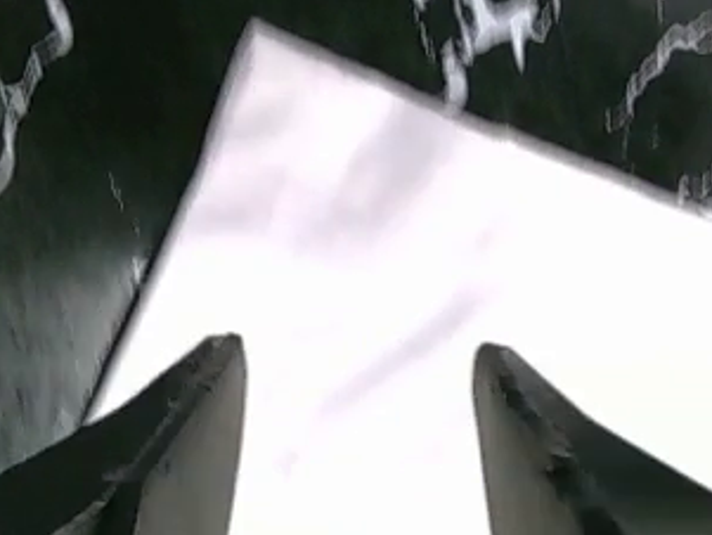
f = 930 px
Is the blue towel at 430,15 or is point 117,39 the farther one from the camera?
I don't see a blue towel.

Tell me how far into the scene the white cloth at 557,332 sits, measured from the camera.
approximately 24.0cm

